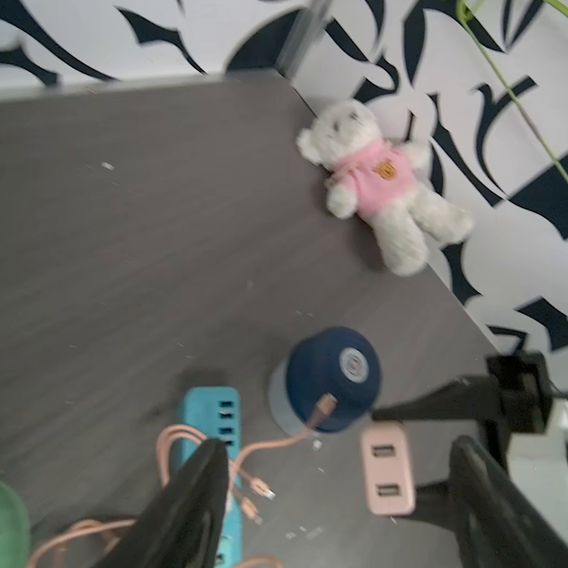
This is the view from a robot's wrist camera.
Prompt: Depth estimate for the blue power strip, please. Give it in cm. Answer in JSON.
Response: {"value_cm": 33.9}

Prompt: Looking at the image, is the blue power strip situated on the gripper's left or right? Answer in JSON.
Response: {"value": "left"}

